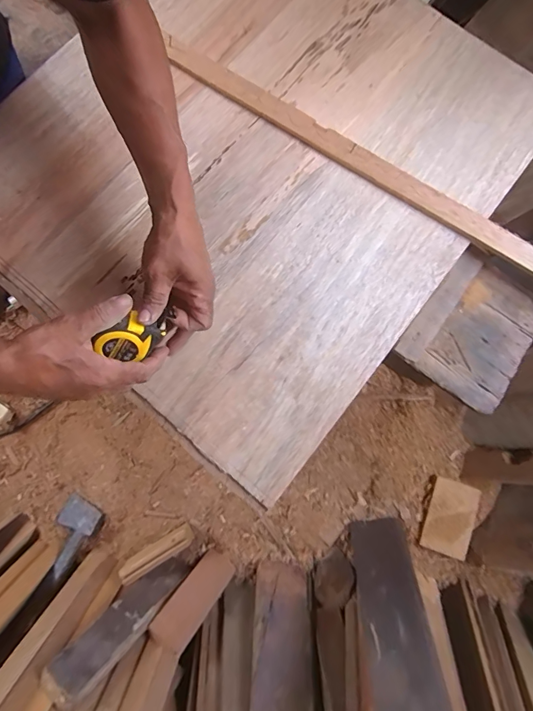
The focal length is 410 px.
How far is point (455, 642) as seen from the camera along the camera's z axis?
39.06 inches

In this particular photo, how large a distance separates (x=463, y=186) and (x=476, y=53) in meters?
0.219

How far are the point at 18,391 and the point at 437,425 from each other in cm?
99.0

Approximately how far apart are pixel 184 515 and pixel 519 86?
1131 mm

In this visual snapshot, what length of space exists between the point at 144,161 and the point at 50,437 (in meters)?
0.966

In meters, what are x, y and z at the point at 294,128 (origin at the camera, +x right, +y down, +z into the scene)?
(0.038, -0.316, 0.538)

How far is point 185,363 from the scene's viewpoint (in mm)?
511

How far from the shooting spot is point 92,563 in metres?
1.045

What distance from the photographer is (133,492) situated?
3.694 feet

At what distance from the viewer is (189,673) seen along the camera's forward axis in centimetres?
98.0

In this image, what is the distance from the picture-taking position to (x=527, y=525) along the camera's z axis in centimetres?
99.6

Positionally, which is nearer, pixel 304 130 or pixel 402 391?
pixel 304 130

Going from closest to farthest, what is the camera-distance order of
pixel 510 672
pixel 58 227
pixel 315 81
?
pixel 58 227 < pixel 315 81 < pixel 510 672

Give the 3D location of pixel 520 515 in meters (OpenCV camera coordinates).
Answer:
(0.557, 0.343, 1.015)

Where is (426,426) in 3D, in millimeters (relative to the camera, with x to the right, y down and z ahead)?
(395, 166, 1102)

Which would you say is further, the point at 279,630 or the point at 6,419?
the point at 6,419

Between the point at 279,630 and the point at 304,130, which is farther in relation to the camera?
the point at 279,630

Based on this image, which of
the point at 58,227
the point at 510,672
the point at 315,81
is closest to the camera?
the point at 58,227

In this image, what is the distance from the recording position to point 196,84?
531 millimetres

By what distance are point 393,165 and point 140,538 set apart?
104.6 centimetres

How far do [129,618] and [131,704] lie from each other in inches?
5.32

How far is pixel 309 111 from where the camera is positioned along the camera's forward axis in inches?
21.61

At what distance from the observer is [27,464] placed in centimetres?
112.4
